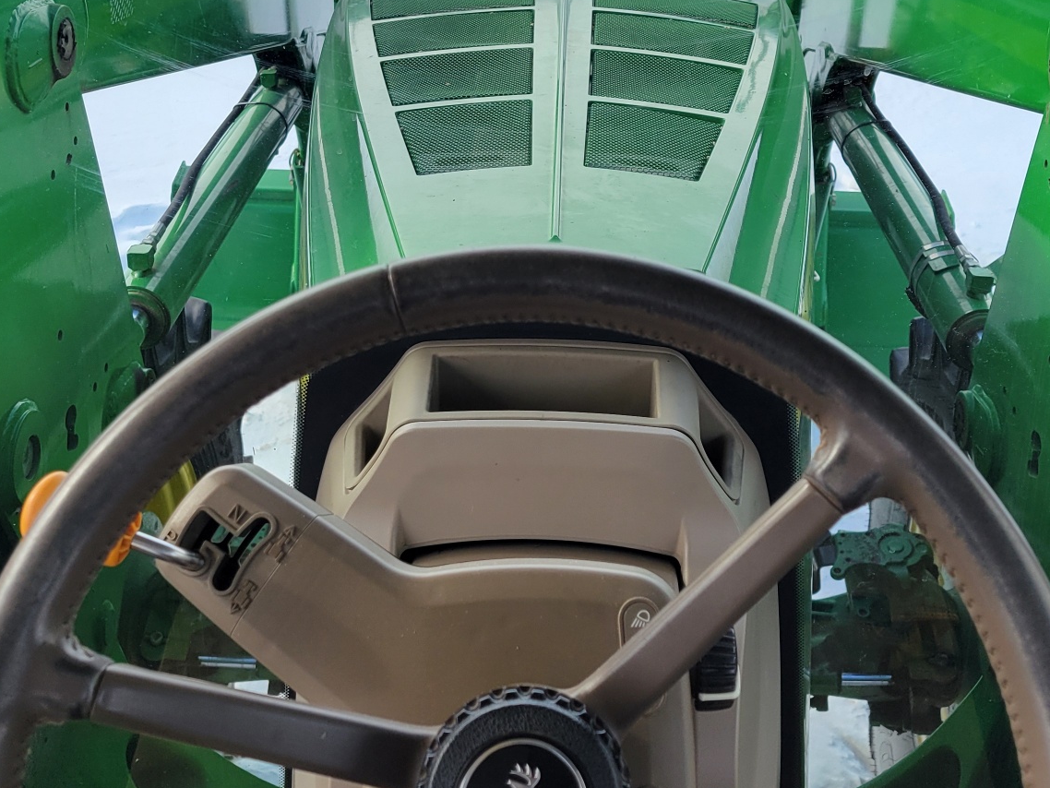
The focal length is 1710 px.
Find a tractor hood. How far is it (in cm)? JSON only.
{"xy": [562, 117], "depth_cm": 244.7}
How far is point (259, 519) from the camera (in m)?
1.694
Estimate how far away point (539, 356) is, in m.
2.006
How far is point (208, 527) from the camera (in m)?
1.685
